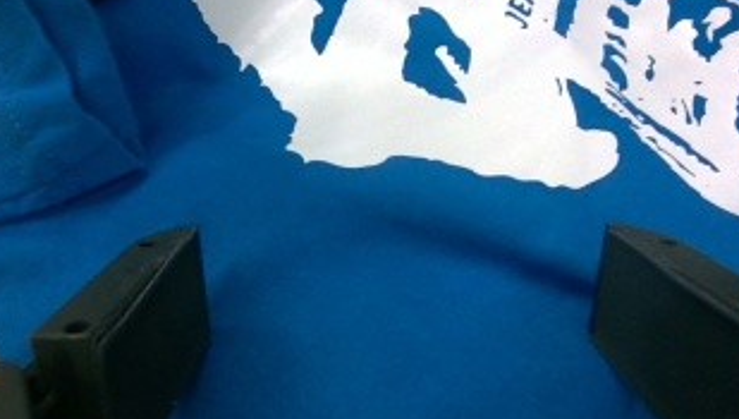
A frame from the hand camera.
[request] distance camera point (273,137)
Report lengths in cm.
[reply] 11.1
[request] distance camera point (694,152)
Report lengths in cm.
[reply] 11.2
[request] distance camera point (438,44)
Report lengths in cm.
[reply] 13.1
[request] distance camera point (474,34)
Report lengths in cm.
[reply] 14.0
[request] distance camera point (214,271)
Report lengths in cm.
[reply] 9.5
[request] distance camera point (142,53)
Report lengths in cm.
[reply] 12.4
